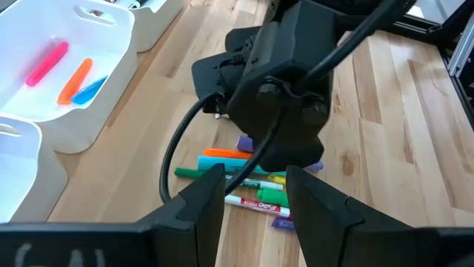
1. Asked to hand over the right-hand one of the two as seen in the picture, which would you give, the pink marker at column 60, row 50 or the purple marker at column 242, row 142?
the purple marker
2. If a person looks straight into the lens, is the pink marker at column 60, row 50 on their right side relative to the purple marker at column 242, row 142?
yes
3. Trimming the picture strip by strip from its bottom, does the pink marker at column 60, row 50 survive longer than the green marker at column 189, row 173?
yes
